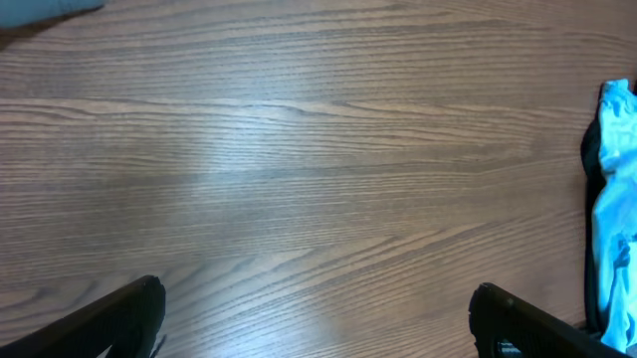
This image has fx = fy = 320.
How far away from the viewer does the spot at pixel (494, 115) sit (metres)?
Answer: 0.453 m
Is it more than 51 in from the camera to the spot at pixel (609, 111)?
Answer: nope
